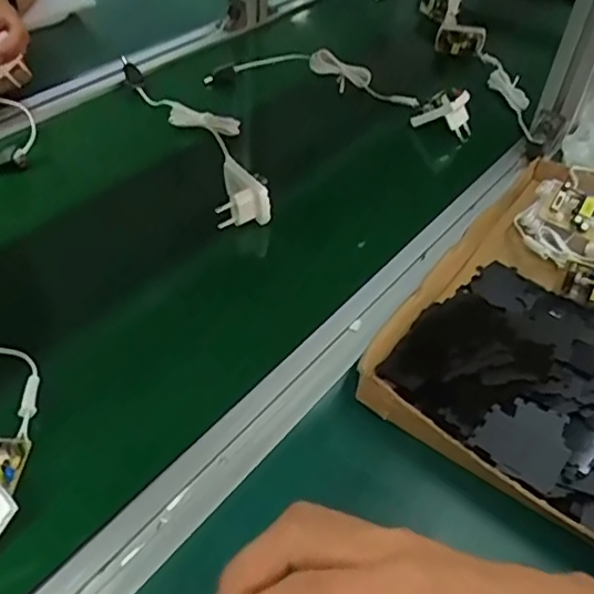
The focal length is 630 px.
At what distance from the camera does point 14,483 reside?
375 millimetres

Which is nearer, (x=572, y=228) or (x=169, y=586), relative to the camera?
(x=169, y=586)

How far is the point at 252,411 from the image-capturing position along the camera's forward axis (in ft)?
1.613

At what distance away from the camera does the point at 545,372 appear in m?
0.420

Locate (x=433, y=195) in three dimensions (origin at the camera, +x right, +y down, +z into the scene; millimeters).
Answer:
(164, -122, 755)

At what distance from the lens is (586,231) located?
21.03 inches

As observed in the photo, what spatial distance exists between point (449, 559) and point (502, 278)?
1.059ft

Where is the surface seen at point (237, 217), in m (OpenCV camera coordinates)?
(-0.052, -0.070, 0.553)

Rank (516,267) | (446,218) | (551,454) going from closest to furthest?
(551,454) → (516,267) → (446,218)

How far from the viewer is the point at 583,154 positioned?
64.4 cm

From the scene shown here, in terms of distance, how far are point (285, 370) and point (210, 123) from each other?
0.306 meters

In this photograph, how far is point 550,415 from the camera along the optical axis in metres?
0.396

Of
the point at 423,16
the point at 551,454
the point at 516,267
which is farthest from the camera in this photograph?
the point at 423,16

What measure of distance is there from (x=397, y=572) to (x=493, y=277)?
337mm

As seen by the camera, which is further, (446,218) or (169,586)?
(446,218)

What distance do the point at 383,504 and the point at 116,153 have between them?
593 mm

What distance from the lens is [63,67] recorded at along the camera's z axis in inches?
37.86

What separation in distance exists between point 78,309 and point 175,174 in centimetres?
27.3

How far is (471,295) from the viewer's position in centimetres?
49.1

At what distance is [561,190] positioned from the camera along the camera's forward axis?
21.27 inches

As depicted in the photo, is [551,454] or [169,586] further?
[169,586]

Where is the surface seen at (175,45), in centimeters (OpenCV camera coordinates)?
(-17.2, -35.6, 89.2)

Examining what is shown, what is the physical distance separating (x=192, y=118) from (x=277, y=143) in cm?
22.5
